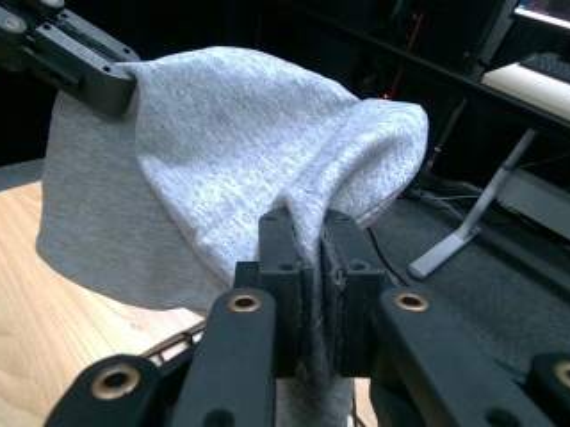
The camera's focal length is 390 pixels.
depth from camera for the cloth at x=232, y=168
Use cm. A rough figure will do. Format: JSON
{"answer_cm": 17}
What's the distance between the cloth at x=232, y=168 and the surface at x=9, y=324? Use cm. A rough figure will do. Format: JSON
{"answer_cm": 34}
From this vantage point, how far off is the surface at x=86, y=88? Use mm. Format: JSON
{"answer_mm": 170}
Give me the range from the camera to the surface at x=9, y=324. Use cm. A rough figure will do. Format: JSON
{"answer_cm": 36}
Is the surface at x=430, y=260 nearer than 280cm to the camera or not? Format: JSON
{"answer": true}
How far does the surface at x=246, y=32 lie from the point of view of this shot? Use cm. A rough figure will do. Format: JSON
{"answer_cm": 146}
